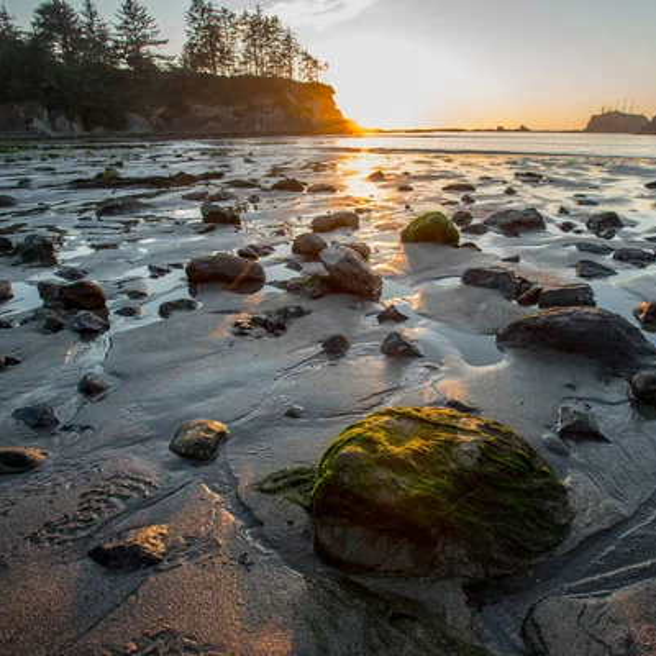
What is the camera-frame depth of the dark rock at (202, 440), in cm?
285.5
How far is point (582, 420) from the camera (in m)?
3.055
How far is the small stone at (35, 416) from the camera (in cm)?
307.0
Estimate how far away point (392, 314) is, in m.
4.895
